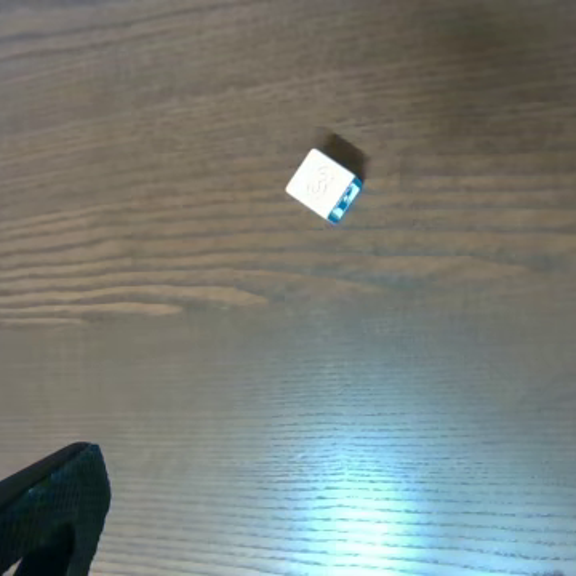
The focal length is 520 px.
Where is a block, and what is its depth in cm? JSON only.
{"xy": [324, 186], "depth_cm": 29.7}
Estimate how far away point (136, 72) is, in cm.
35.6
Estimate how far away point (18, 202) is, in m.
0.376
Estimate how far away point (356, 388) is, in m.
0.324
